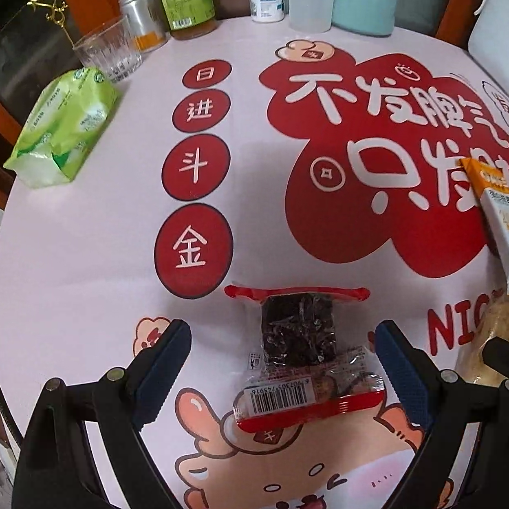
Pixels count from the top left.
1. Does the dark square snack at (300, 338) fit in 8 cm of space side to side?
Yes
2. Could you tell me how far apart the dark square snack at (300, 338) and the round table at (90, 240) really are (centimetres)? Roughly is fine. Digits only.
17
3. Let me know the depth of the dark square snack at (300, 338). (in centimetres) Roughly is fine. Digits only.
12
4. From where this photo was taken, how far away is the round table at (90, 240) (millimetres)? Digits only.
156
